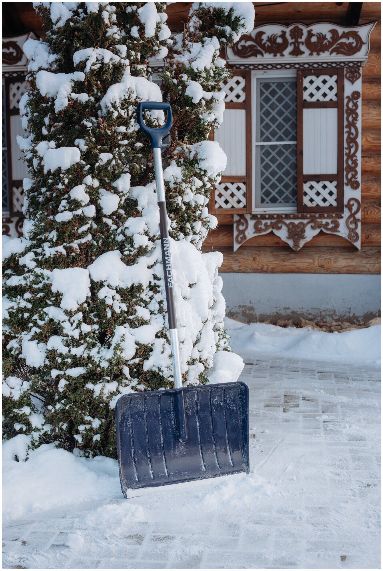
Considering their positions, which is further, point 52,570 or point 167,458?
point 167,458

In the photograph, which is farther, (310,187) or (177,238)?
(310,187)

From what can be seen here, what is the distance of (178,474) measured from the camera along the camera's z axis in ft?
8.11

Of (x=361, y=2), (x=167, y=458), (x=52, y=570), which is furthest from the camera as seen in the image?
(x=361, y=2)

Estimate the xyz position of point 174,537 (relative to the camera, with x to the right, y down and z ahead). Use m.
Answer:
(-0.07, 1.02, 2.06)

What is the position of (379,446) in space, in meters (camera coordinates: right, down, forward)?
(1.09, 0.94, 2.97)

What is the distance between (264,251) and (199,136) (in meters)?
3.56

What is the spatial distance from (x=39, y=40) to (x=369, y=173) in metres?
4.55

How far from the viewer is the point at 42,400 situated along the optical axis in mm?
2717

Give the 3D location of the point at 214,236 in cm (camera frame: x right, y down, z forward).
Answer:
(29, -62, 646)

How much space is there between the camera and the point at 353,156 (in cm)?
611

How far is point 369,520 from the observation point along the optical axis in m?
2.17

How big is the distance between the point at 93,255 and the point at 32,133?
0.75 metres

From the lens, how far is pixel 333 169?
6.17 m

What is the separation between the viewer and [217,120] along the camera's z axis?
3029mm

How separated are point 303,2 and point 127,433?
558cm

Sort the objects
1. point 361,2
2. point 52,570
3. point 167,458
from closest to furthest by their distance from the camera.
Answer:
point 52,570, point 167,458, point 361,2

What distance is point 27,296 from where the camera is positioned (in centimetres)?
264

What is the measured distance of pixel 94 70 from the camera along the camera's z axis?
8.67 ft

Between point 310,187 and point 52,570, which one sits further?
point 310,187

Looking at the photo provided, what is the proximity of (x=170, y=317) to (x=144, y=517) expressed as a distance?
94 centimetres

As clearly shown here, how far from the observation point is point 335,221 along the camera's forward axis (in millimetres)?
6156

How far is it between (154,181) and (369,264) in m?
4.19
